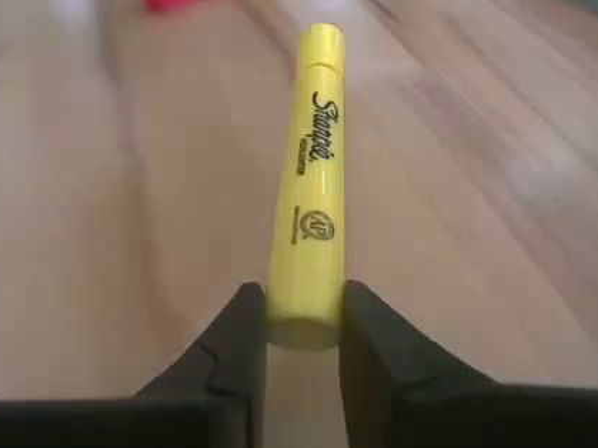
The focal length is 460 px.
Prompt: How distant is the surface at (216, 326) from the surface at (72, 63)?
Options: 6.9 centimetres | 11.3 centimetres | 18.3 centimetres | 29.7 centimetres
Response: 18.3 centimetres

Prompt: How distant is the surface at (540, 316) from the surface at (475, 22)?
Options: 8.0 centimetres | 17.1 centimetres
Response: 17.1 centimetres

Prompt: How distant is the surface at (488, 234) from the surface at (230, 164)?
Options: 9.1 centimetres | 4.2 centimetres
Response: 9.1 centimetres

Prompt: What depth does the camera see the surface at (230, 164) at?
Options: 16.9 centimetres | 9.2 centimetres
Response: 16.9 centimetres

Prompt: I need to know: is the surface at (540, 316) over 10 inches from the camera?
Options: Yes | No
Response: No

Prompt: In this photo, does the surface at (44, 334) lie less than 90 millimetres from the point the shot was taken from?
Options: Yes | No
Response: No

